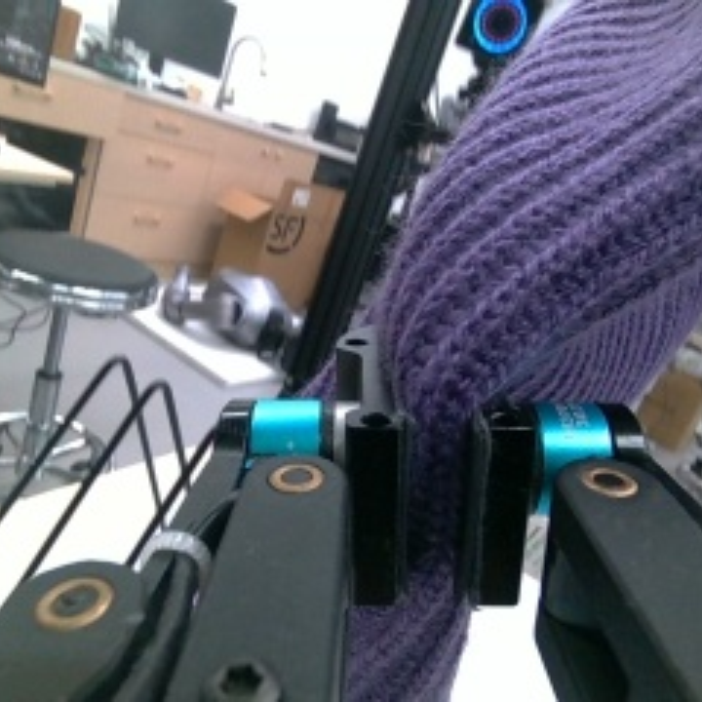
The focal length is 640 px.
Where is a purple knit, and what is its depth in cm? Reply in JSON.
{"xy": [677, 112], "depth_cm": 8.0}
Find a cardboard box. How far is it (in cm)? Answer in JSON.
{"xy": [279, 229], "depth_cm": 304.8}
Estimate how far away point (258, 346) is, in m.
2.490
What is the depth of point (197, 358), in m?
2.276
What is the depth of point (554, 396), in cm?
9.7
